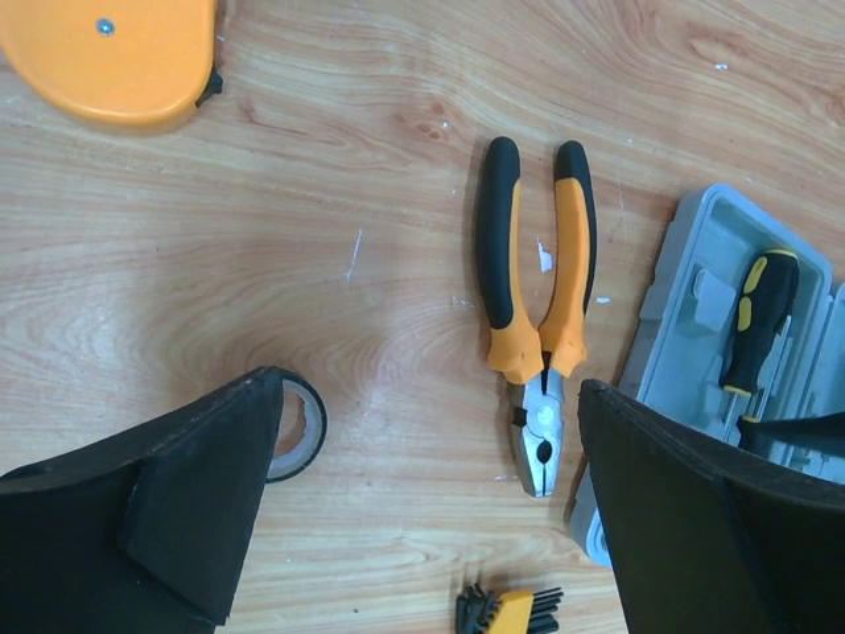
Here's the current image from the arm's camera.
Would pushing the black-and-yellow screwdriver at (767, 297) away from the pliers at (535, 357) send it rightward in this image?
yes
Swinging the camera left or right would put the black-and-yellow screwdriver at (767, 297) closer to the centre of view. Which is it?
right
